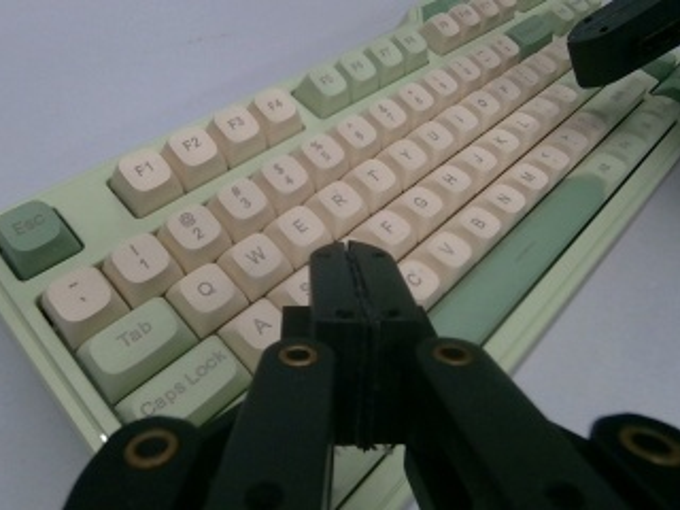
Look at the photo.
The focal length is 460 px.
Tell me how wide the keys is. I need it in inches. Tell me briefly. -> Close to 0.6 inches.
